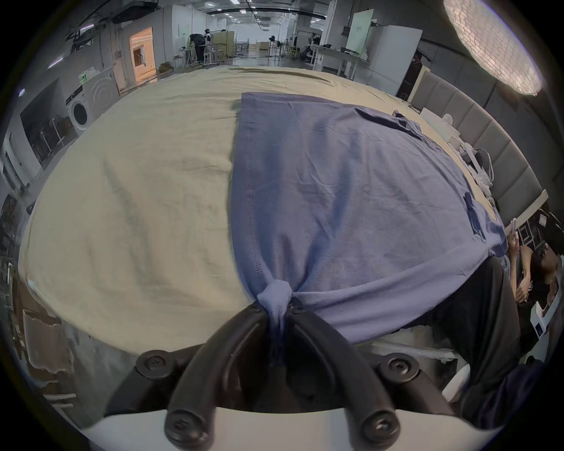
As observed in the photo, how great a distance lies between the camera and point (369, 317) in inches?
4.67

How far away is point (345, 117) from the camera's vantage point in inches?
10.86

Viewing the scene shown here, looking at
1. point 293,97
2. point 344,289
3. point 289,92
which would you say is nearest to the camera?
point 344,289

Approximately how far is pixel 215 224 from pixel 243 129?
14.9 cm

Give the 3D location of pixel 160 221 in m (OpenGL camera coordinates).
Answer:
(-0.120, 0.005, -0.136)

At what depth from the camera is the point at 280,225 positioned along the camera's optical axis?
14.7 cm

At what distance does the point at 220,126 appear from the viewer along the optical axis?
0.218 metres

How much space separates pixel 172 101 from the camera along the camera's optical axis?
29.1 cm

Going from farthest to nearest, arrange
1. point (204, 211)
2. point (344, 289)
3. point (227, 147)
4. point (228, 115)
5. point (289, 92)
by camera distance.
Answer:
point (289, 92), point (228, 115), point (227, 147), point (204, 211), point (344, 289)

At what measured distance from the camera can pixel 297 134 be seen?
21.8 cm

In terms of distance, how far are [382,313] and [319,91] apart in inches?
22.29

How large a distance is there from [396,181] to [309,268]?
188mm

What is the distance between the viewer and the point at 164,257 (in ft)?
0.413

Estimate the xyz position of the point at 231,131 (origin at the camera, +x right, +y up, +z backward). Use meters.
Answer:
(-0.073, 0.138, -0.211)

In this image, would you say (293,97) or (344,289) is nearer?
(344,289)

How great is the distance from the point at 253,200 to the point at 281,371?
146 mm

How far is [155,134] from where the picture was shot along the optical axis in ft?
0.674

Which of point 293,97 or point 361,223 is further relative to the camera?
point 293,97

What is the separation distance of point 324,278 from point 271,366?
0.261 feet

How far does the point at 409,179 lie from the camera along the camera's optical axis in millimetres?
216

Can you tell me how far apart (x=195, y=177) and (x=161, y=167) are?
61mm

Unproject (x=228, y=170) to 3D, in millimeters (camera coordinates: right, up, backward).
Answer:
(-59, 62, -171)

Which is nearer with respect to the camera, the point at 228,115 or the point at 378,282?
the point at 378,282
